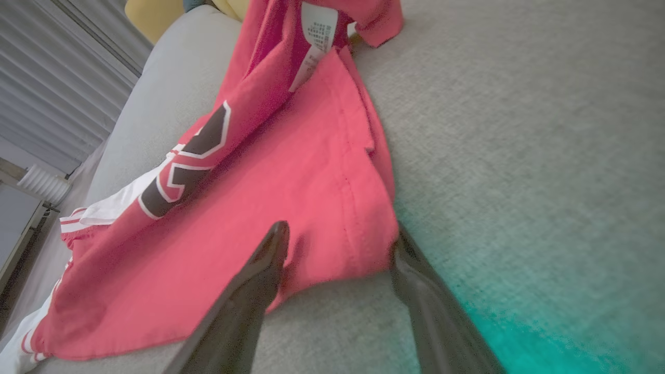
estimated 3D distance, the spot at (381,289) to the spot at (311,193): 5.8 cm
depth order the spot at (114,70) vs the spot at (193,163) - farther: the spot at (114,70)
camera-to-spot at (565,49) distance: 10.6 cm
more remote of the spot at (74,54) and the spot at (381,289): the spot at (74,54)
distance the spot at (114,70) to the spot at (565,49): 391.5 cm
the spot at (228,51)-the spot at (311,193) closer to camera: the spot at (311,193)
